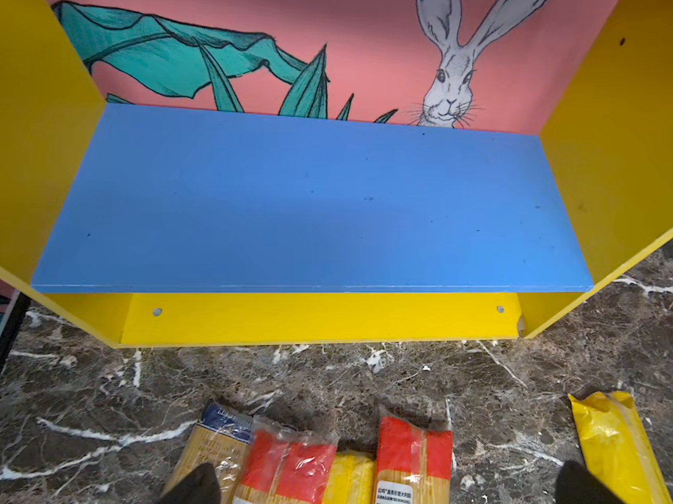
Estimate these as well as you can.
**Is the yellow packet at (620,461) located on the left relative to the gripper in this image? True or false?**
False.

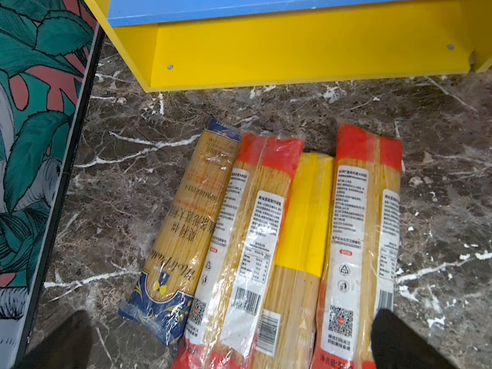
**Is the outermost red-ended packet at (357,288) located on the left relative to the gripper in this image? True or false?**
False.

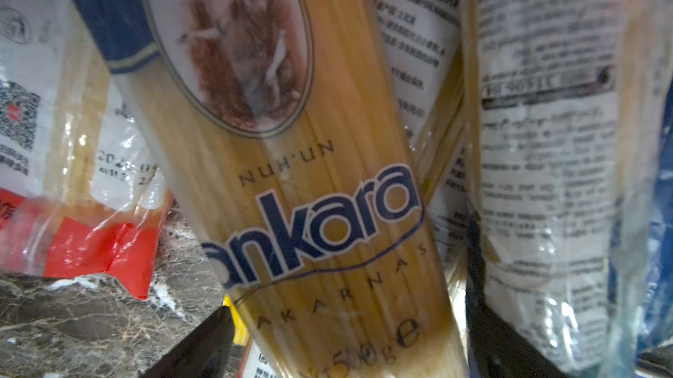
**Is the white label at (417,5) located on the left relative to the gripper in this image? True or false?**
False.

